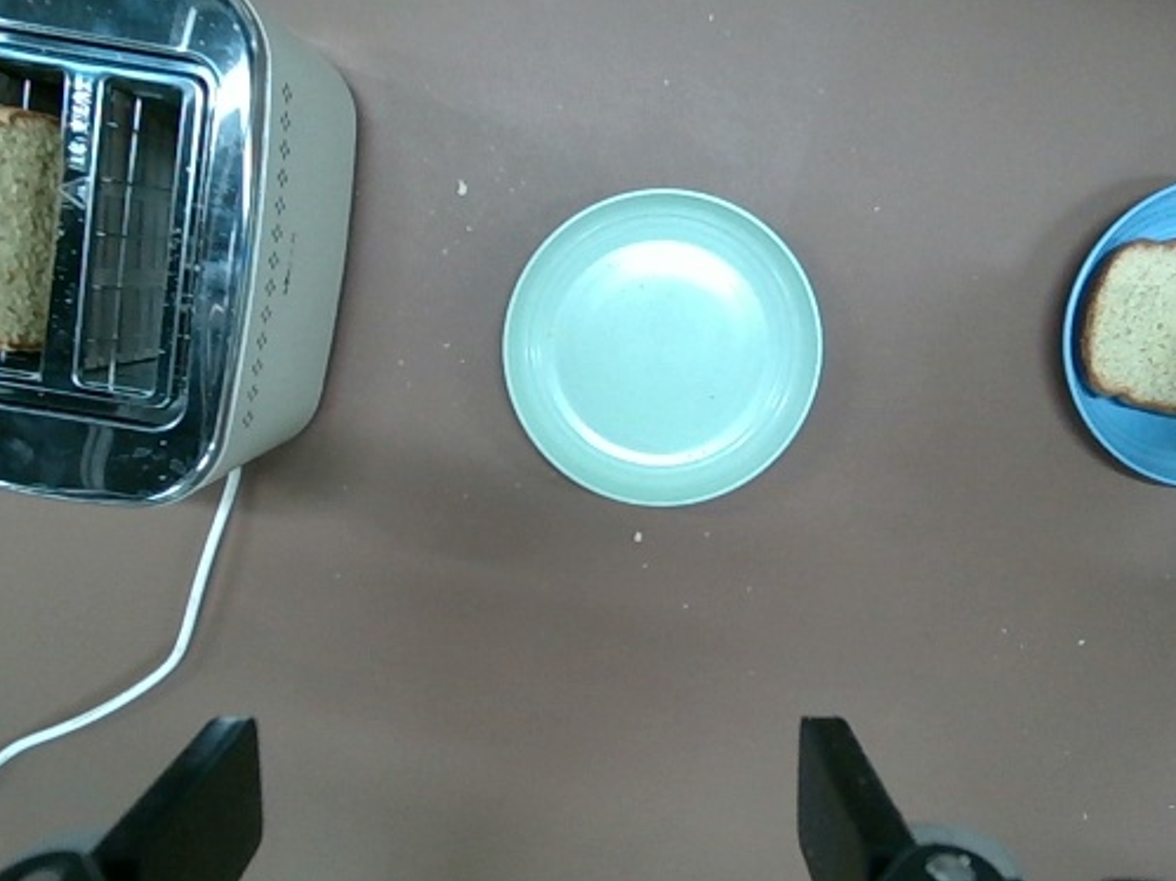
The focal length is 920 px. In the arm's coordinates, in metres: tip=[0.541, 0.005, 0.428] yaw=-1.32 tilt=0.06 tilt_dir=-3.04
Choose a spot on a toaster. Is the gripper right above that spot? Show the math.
Toaster: at (279, 217)
Where the gripper would land: (580, 387)
Error right in the picture ≈ -0.139 m
Error up in the picture ≈ 0.106 m
Picture right, in the arm's axes = (cos(yaw), sin(yaw)) = (cos(-1.32), sin(-1.32)) = (0.248, -0.969)
Picture up, in the arm's axes = (-sin(yaw), cos(yaw)) = (0.969, 0.248)
Move = error right × picture right + error up × picture up = -0.139 × (0.248, -0.969) + 0.106 × (0.969, 0.248) = (0.068, 0.161) m
Goal = tip + move = (0.541, 0.005) + (0.068, 0.161) = (0.609, 0.166) m
Distance to move = √(0.068² + 0.161²) = 0.175 m
Lined up (within 0.02 m)? 0.175 ≥ 0.02, so no
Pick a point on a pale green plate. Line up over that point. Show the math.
Pale green plate: at (665, 347)
Where the gripper would land: (580, 387)
Error right in the picture ≈ 0.055 m
Error up in the picture ≈ 0.024 m
Picture right, in the arm's axes = (cos(yaw), sin(yaw)) = (cos(-1.32), sin(-1.32)) = (0.248, -0.969)
Picture up, in the arm's axes = (-sin(yaw), cos(yaw)) = (0.969, 0.248)
Move = error right × picture right + error up × picture up = 0.055 × (0.248, -0.969) + 0.024 × (0.969, 0.248) = (0.037, -0.047) m
Goal = tip + move = (0.541, 0.005) + (0.037, -0.047) = (0.578, -0.042) m
Distance to move = √(0.037² + (-0.047)²) = 0.060 m
Lined up already (within 0.02 m)? 0.060 ≥ 0.02, so no
